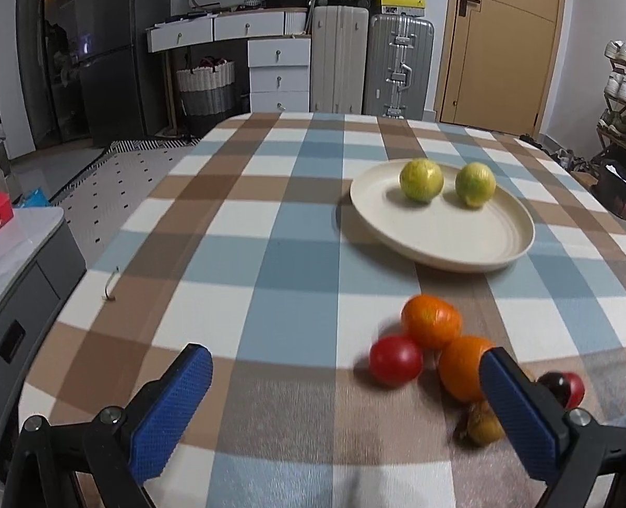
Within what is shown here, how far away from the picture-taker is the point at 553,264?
26.7 cm

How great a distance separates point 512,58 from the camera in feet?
5.537

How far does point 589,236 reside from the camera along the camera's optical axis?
308 millimetres

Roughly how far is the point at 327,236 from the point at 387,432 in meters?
0.187

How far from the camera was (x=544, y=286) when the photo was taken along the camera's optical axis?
9.60 inches

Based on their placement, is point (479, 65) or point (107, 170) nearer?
point (107, 170)

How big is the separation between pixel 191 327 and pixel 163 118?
2145 millimetres

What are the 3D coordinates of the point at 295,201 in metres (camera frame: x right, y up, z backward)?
(-0.020, 0.057, -0.347)

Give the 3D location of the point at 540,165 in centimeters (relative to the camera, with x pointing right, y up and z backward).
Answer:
(43.3, 17.4, -48.8)

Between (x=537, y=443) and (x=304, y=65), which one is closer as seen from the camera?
(x=537, y=443)

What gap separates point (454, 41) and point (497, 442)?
2.379 m

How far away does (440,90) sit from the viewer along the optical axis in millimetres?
1971

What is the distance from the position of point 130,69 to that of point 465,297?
211.3 cm

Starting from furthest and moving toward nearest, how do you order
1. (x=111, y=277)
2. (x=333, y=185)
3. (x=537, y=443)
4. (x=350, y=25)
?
(x=350, y=25), (x=333, y=185), (x=111, y=277), (x=537, y=443)

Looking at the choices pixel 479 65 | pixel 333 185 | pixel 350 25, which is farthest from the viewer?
pixel 479 65

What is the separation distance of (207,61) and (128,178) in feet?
2.955

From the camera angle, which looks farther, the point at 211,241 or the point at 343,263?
the point at 211,241

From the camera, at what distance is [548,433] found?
0.054 meters

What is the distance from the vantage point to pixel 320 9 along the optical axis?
1312mm

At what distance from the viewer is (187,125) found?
1802mm

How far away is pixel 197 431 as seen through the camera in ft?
0.519

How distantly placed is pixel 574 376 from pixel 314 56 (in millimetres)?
1771

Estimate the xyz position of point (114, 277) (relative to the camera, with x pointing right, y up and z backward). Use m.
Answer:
(-0.182, -0.021, -0.253)
